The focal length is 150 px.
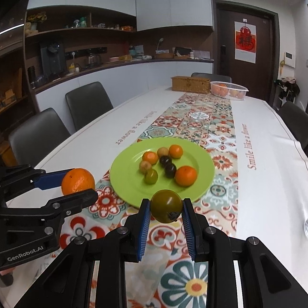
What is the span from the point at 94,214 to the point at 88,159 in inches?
7.39

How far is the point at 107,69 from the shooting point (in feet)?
3.898

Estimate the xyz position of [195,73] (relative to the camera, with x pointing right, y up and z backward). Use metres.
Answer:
(0.343, 0.710, -1.109)

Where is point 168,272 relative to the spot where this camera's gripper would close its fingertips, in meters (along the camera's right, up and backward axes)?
(0.005, -0.116, -0.025)

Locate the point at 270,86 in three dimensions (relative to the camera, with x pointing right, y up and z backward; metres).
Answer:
(1.713, 1.080, -1.513)

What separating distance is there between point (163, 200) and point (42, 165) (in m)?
0.482

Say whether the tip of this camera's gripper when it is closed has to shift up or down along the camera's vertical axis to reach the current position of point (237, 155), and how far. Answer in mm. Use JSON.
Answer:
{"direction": "up", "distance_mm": 44}

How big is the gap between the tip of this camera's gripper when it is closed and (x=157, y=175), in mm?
152

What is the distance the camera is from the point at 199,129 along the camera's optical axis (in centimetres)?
46.2

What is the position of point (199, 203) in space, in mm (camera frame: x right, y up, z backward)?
(80, -87, -241)

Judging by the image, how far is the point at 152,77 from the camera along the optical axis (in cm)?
186.7

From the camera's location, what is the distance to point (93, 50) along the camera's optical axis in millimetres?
1350

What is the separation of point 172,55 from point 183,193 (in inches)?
80.93

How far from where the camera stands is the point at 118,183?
27.5 cm

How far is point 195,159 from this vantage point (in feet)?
1.054

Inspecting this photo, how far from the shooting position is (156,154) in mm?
324

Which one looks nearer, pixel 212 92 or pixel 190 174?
pixel 190 174

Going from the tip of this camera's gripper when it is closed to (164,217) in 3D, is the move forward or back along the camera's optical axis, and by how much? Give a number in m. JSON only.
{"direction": "back", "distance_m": 0.021}

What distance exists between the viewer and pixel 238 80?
5.803 feet

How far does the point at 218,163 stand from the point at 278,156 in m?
0.216

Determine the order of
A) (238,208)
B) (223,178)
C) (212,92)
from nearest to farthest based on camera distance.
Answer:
(238,208)
(223,178)
(212,92)

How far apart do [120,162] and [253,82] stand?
2.352 metres

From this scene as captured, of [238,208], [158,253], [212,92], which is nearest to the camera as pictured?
[158,253]

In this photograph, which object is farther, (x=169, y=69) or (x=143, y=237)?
(x=169, y=69)

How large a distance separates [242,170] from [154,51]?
88.62 inches

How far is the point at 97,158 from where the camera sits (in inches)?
15.01

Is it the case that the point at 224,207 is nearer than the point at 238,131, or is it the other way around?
the point at 224,207
